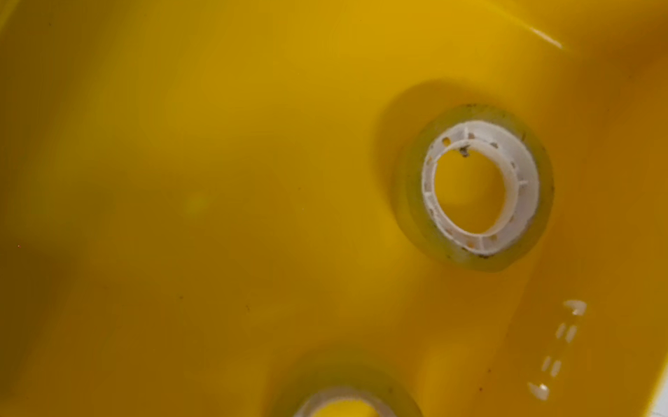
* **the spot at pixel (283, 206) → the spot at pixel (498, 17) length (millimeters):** 90
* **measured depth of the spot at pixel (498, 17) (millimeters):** 155
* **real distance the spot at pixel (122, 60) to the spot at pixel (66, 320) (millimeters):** 75
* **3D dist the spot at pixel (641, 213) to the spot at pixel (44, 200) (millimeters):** 164
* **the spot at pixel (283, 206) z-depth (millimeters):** 147
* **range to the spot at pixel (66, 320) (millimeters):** 142
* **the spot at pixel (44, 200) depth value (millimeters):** 145
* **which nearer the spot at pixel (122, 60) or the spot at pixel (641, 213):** spot at pixel (641, 213)
